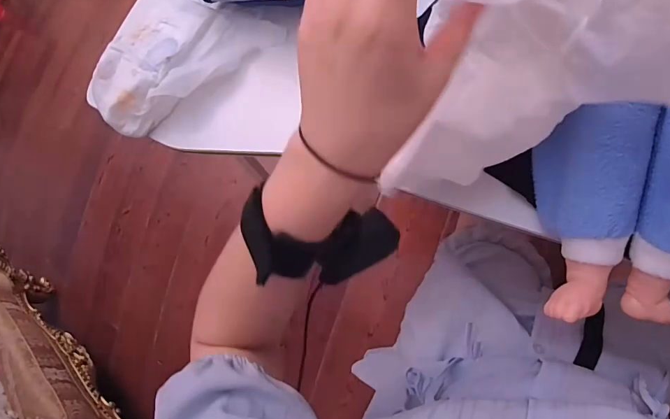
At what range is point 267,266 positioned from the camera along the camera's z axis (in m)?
0.26

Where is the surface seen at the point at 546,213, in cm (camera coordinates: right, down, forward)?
(15.7, 0.5, 29.4)

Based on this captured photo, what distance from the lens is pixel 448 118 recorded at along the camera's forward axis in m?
0.26

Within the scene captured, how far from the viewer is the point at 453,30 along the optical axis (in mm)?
206

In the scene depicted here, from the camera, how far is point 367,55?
185mm

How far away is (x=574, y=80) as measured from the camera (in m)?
0.19

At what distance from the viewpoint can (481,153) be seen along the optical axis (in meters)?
0.27

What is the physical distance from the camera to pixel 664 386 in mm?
343

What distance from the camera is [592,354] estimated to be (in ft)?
1.18

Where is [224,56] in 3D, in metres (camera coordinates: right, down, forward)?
(-0.128, -0.158, 0.439)

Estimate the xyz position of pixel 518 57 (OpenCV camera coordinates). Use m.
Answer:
(0.136, -0.115, 0.287)

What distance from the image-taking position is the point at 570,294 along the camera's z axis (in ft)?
0.84
